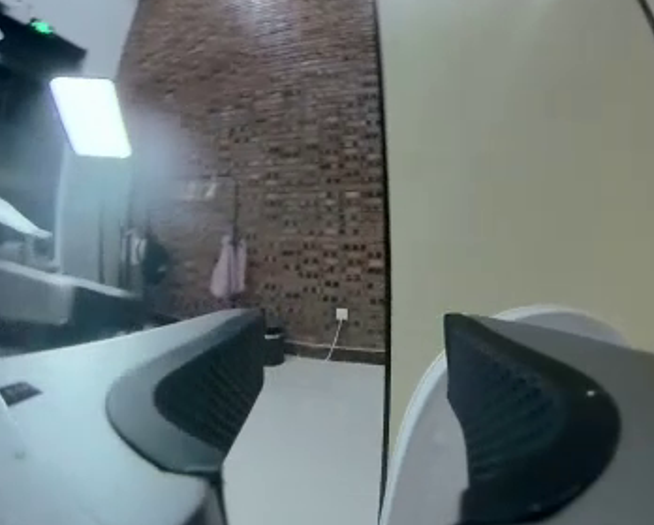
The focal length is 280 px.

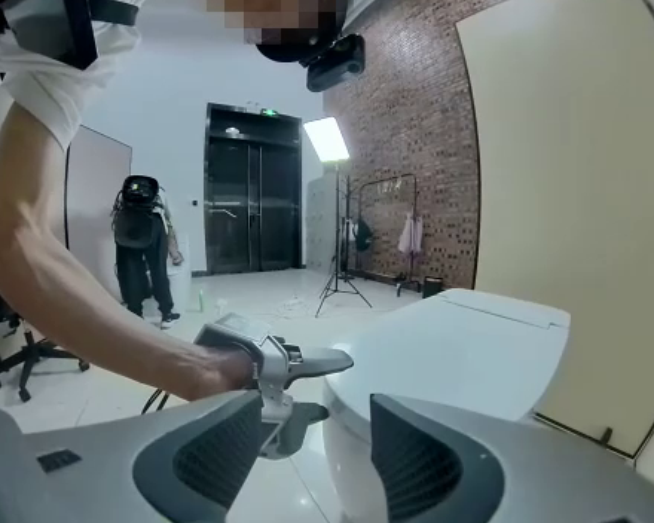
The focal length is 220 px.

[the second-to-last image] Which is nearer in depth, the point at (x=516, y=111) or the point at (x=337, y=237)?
point at (x=516, y=111)
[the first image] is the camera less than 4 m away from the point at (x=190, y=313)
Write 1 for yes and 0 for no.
1
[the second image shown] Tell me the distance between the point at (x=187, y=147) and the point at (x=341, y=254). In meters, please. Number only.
3.24
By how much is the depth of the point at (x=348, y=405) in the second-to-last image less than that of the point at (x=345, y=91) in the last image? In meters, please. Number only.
2.09
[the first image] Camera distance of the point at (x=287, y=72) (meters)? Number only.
2.16
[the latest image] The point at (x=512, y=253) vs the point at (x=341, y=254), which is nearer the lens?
point at (x=512, y=253)
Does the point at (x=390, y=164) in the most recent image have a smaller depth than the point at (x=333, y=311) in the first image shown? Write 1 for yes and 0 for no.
0
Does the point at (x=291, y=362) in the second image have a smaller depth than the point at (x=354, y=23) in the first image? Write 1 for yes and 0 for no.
1
